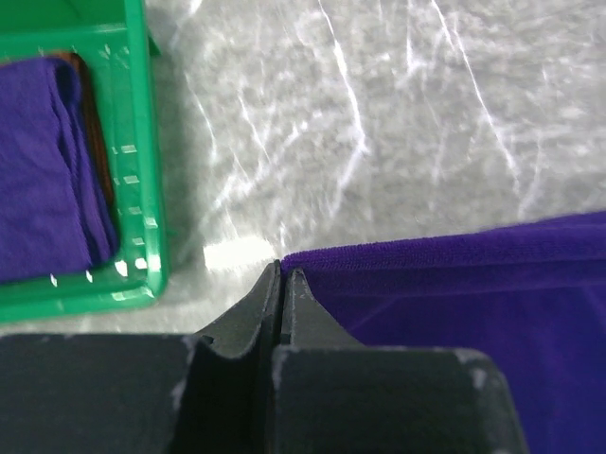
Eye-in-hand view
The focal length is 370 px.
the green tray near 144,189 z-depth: 24 cm
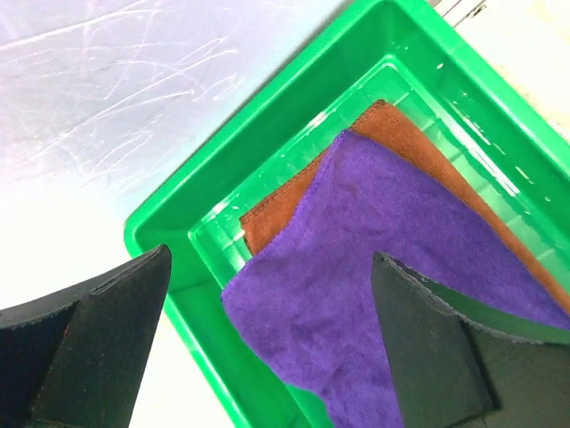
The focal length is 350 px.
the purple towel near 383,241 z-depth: 22 cm
